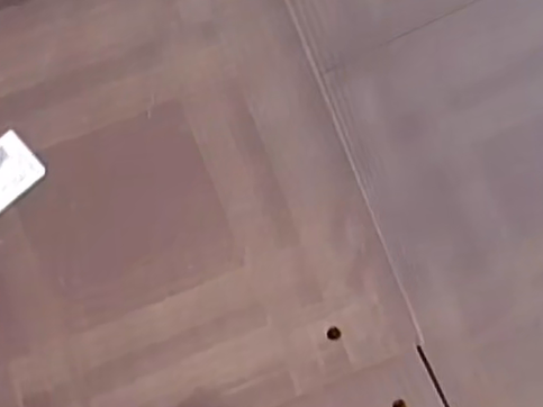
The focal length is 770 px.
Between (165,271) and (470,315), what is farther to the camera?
(470,315)

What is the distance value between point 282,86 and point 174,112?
8.6cm

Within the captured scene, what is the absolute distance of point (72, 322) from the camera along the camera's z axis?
0.551 meters

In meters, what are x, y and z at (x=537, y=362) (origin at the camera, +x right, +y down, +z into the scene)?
(0.216, 0.131, 0.650)

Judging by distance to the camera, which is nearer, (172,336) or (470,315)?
(172,336)

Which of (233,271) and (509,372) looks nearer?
(233,271)

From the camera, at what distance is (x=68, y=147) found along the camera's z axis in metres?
0.556

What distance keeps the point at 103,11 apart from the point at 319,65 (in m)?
0.170

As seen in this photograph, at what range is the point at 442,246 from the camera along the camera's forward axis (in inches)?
24.33

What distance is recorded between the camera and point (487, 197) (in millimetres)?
632

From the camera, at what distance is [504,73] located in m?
0.648

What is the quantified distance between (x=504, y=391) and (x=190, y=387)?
25.6 centimetres

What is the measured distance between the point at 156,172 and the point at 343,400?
22.7 centimetres

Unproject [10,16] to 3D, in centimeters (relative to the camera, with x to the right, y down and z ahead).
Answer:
(-19.2, -13.7, 54.8)

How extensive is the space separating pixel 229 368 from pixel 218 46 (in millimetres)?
243

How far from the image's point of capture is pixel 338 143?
59.8 cm

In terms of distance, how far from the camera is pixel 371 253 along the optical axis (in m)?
0.598

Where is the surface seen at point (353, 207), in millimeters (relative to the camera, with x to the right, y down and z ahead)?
(61, 3, 594)

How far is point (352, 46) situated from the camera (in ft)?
2.014

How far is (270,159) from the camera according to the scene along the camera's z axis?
1.921ft
